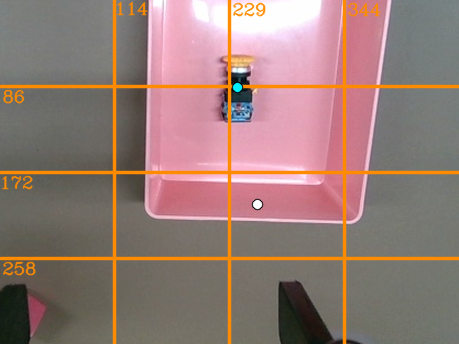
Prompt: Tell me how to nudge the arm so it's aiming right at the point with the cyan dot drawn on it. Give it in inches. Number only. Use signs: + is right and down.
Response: 3.1, -3.0

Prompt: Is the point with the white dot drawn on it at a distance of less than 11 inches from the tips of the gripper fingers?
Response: no

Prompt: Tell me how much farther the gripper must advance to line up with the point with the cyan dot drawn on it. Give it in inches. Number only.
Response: 13.9

